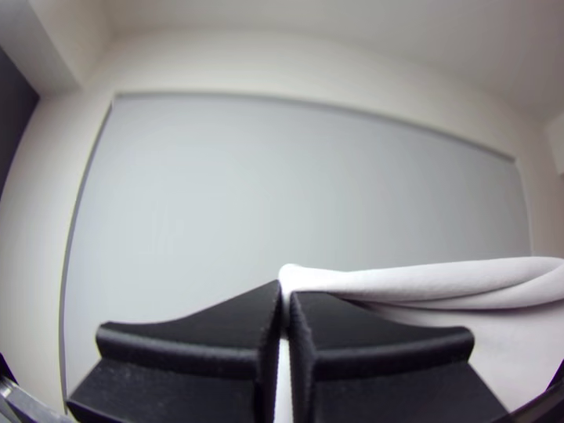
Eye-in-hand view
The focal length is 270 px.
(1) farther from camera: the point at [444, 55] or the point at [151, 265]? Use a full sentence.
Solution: Of the point at [444, 55] and the point at [151, 265], the camera is farther from the point at [444, 55].
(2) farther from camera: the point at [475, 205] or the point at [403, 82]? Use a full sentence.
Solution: Of the point at [475, 205] and the point at [403, 82], the camera is farther from the point at [403, 82].
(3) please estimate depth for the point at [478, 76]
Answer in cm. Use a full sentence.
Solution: The z-distance from the camera to the point at [478, 76] is 100.7 cm.
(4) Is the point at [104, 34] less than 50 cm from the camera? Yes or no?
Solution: No.
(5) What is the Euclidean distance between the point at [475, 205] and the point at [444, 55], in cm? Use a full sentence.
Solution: As the crow flies, the point at [475, 205] to the point at [444, 55] is 75.4 cm.
